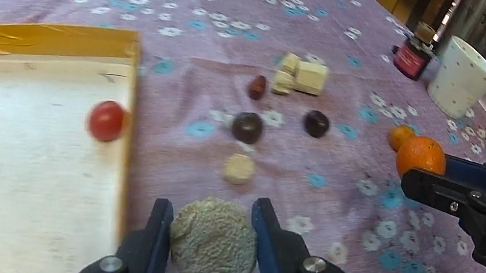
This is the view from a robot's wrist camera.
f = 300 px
(1) If the small orange fruit near [423, 153] gets picked up only if it is not farther from the camera than the white cup, does the small orange fruit near [423, 153] get picked up?
Solution: Yes
(2) Suppose the robot wants the white cup dead centre in its view. Should it rotate the camera left or right?
Solution: Right
